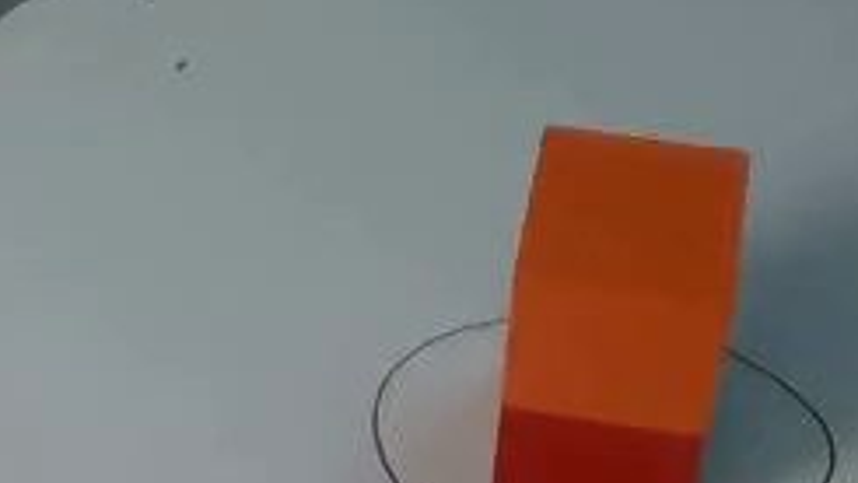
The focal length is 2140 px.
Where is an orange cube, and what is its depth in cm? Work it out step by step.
Position in the image: (628, 260)
Opposite edges: (512, 314), (727, 345)
Apparent size = sqrt((727 - 512)^2 + (345 - 314)^2) = 217 px
Actual size: about 4.9 cm
Distance from the camera = focal length * actual size / apparent size = 2140 * 4.9 / 217 = 48.3 cm
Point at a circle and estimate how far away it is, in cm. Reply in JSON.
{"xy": [432, 418], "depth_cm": 57.8}
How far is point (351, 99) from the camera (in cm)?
67.2
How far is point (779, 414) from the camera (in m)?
0.576
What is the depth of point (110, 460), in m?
0.576
